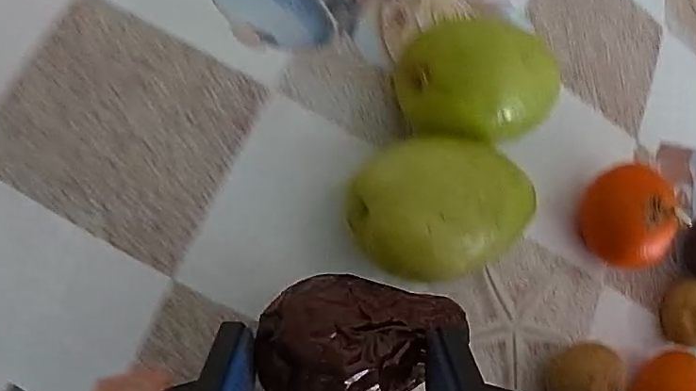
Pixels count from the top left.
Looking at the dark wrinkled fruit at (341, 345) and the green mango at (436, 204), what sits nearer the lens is the dark wrinkled fruit.
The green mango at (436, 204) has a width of 4.2 centimetres.
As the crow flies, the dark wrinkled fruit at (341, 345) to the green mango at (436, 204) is 4.2 centimetres.
